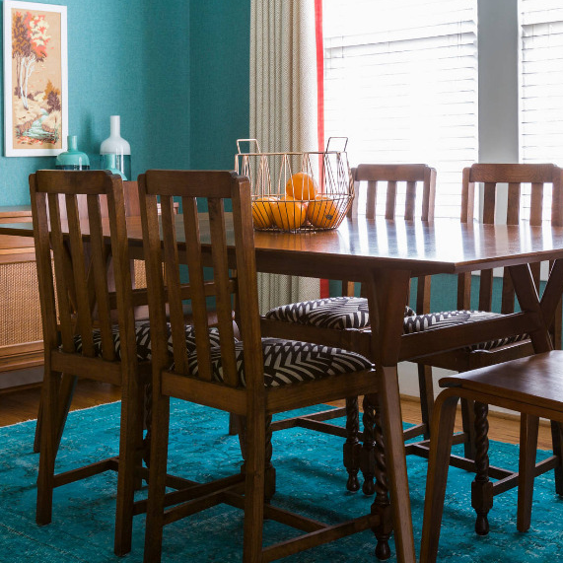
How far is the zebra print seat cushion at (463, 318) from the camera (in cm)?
282.6
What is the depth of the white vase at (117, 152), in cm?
470.7
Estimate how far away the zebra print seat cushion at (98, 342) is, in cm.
255.5
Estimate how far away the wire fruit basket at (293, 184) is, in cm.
268.2
